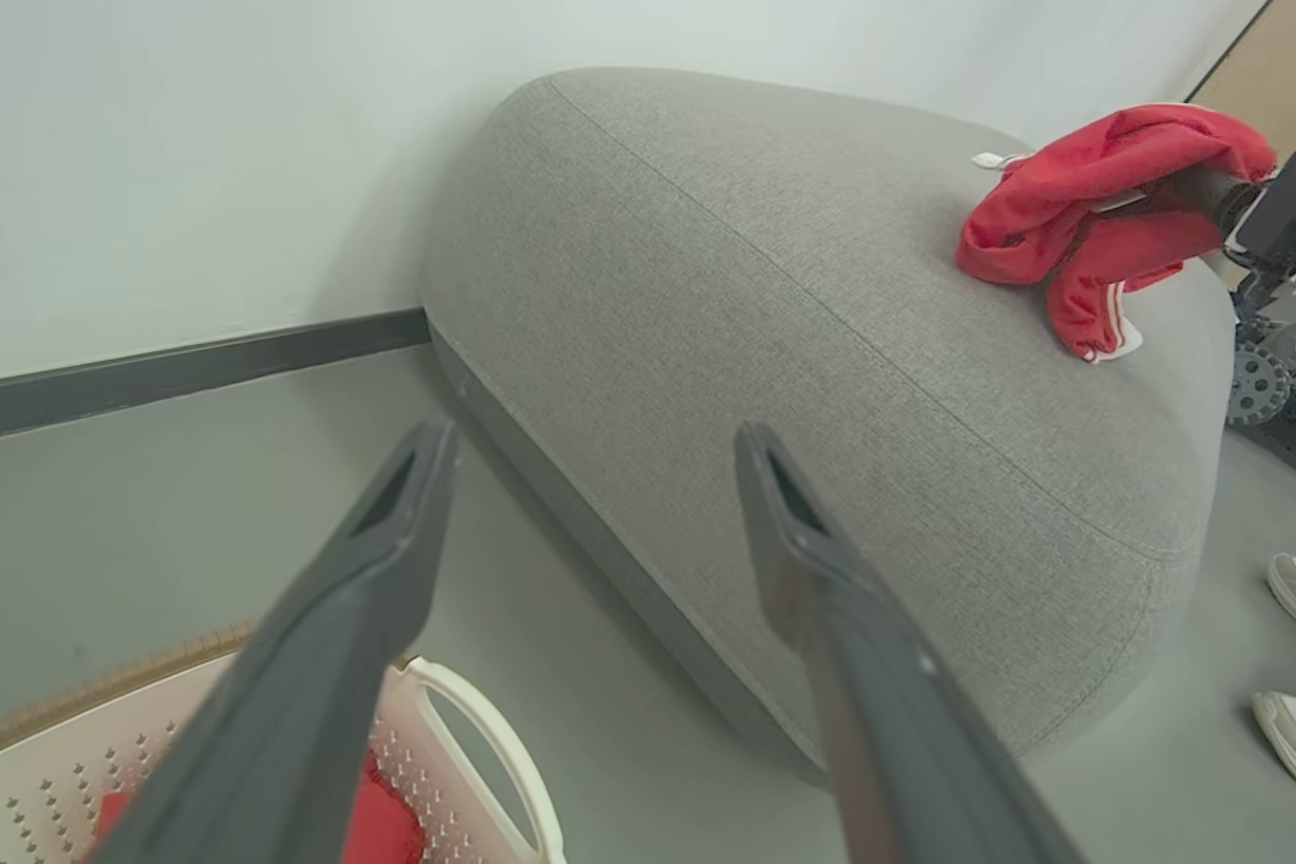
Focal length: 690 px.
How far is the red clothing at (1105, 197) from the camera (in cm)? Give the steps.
True size ~ 10.1 cm
Endpoints: (1042, 149), (1185, 258)
Size in the image = sqrt((1185 - 1042)**2 + (258 - 149)**2) = 180 px
Depth = focal length * true size / size in the image = 690 * 10.1 / 180 = 38.7 cm
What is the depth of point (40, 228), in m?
0.413
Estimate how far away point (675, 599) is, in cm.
47.4
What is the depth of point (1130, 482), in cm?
35.8
